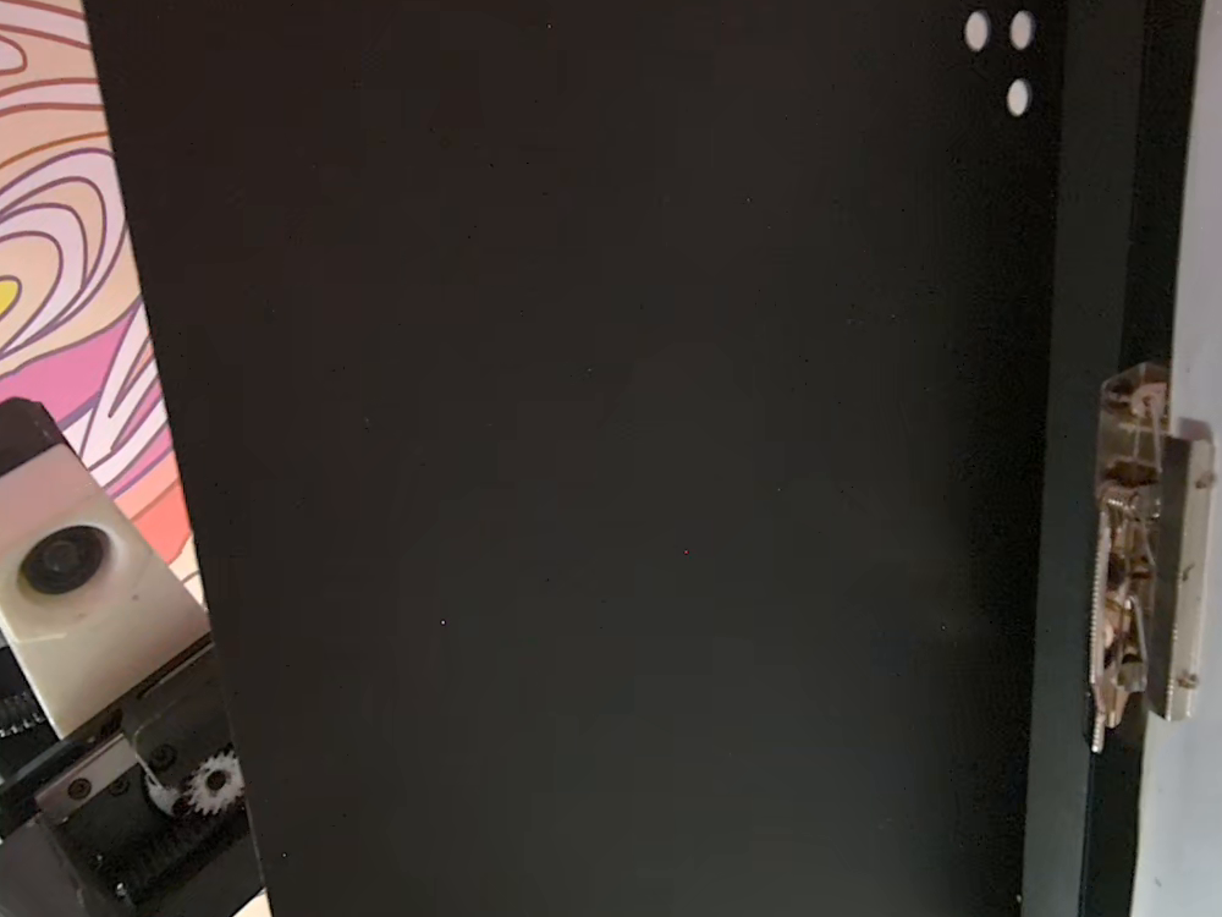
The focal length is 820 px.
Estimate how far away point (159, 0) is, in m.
0.13
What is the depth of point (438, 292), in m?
0.16
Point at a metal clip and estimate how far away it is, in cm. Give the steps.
Pixel: (1156, 465)
Edges: (1145, 696), (1160, 366)
Apparent size = √((1160 - 1145)² + (696 - 366)²) = 330 px
True size ≈ 8.1 cm
Distance = focal length · true size / apparent size = 820 · 8.1 / 330 = 20.1 cm
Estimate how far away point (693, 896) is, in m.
0.22
